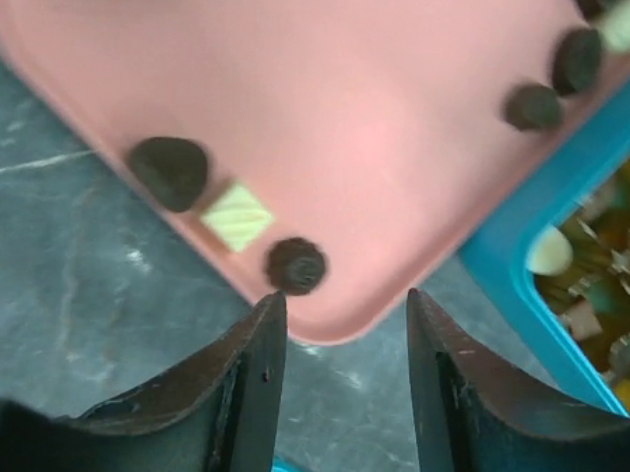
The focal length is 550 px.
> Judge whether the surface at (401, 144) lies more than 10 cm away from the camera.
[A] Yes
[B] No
A
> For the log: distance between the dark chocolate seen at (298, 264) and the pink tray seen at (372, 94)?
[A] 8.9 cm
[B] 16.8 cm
A
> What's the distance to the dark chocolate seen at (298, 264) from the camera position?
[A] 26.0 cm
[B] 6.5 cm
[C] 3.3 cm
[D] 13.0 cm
A
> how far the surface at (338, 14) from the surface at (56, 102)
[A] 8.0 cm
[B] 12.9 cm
B
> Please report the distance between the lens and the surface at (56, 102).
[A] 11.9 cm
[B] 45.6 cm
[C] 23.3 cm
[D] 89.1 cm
C
